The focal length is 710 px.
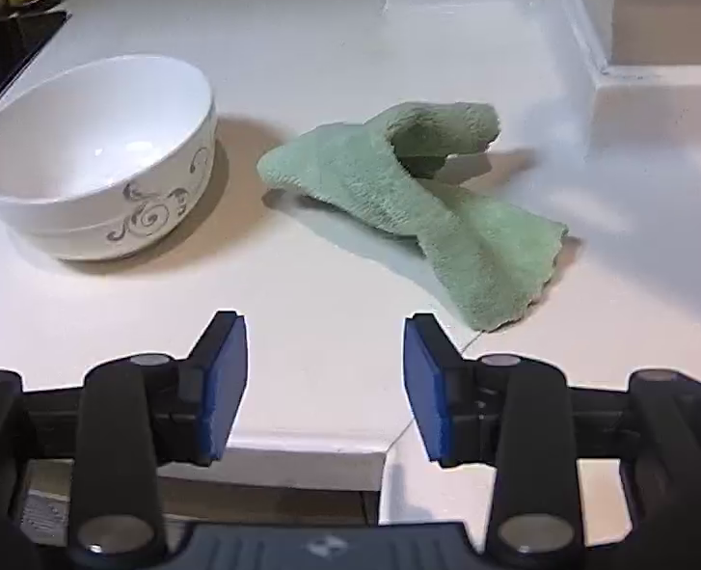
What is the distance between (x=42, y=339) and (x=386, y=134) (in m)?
0.224

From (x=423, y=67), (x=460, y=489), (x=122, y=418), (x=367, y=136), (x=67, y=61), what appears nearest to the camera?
(x=122, y=418)

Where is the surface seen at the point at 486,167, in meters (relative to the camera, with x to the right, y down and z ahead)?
(0.087, -0.074, 0.452)

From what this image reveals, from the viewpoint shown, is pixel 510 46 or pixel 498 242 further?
pixel 510 46

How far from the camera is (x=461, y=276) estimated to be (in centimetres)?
34.8

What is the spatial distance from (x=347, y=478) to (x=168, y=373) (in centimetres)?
24.9

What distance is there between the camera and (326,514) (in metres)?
0.357

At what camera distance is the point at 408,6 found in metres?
0.625

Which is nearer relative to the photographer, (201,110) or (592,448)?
(592,448)

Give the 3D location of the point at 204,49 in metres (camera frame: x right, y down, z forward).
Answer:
(-0.130, -0.207, 0.606)

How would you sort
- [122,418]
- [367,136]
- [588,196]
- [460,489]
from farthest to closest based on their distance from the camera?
[588,196] → [367,136] → [460,489] → [122,418]

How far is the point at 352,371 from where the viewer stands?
0.353 meters

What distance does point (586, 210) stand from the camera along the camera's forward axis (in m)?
0.413

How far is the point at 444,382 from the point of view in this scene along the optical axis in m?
0.104

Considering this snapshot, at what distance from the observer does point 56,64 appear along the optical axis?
623mm

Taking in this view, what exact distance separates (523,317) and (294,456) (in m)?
0.135

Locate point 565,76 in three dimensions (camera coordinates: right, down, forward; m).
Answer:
(0.162, -0.152, 0.504)

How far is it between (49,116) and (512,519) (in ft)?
1.532

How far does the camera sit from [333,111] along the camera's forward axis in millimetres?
515

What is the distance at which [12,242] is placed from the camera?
1.462ft

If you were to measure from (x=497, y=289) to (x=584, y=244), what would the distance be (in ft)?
0.256

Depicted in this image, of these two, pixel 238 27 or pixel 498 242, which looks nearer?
pixel 498 242

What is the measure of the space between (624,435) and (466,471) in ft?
0.747
